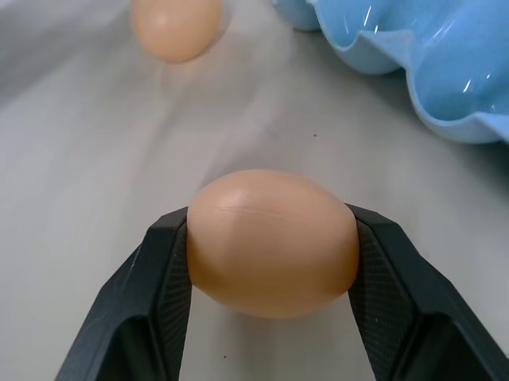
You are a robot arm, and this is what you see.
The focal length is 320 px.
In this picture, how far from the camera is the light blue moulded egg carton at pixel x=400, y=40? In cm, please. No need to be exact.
Roughly 10 centimeters from the viewpoint.
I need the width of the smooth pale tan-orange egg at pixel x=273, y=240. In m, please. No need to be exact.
About 0.04 meters.
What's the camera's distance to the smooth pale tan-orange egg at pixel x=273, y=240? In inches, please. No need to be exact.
The smooth pale tan-orange egg at pixel x=273, y=240 sits about 3 inches away.
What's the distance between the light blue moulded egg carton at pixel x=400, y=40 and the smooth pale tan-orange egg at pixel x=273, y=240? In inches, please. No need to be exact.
Somewhere around 3 inches.
